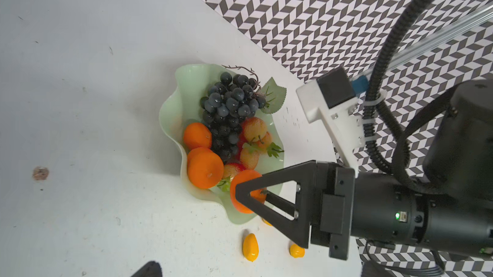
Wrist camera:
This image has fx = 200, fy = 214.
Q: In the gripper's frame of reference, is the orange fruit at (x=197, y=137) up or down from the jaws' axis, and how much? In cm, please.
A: Down: 2.7 cm
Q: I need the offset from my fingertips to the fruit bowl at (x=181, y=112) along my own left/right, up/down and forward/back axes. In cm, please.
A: Left: 9.0 cm / up: 0.7 cm / forward: 19.8 cm
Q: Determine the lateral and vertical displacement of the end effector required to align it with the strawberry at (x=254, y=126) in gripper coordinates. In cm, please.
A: Right: 0.7 cm / down: 2.8 cm
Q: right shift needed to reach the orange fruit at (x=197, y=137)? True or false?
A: False
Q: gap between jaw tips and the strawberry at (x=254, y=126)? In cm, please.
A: 24.4 cm
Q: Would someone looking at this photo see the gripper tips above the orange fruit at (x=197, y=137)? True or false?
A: False
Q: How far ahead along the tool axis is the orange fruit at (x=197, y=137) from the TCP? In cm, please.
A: 19.8 cm
